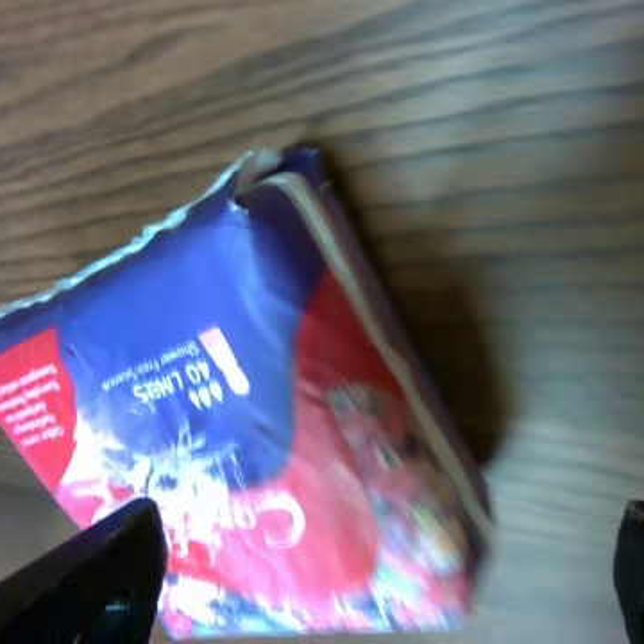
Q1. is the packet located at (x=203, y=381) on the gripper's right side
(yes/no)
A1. no

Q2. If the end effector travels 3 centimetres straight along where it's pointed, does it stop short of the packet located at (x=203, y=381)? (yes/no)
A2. yes

